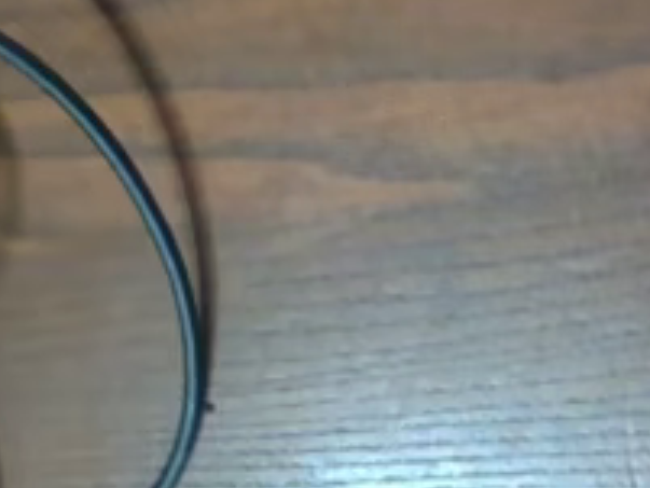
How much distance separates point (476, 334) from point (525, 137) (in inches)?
1.66

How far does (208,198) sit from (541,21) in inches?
3.16

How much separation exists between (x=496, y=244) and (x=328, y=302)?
0.039 m

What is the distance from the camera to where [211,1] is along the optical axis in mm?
232

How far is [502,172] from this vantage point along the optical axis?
22.0 centimetres

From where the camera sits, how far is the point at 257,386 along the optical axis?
243 millimetres

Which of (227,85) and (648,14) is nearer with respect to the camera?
(648,14)

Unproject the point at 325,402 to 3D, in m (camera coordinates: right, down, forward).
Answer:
(0.000, 0.036, 0.238)

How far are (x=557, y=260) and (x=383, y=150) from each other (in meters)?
0.043

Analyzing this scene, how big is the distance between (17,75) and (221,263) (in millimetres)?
67

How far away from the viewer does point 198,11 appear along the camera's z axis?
0.233m

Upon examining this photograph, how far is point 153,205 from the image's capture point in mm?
238

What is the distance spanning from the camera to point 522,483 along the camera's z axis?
228 millimetres

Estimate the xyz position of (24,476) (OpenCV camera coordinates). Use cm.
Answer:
(-7.9, 6.1, 26.5)

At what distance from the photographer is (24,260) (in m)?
0.255

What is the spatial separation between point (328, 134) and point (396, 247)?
0.028 meters

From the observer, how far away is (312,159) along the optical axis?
23.1cm

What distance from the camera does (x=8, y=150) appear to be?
25.2 centimetres

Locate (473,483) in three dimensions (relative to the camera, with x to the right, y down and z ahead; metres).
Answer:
(0.032, 0.053, 0.231)
